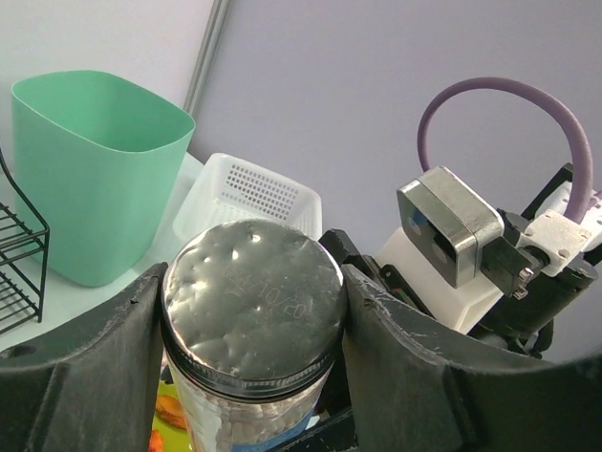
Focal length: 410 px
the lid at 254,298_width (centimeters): 5.3
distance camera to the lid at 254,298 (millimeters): 123
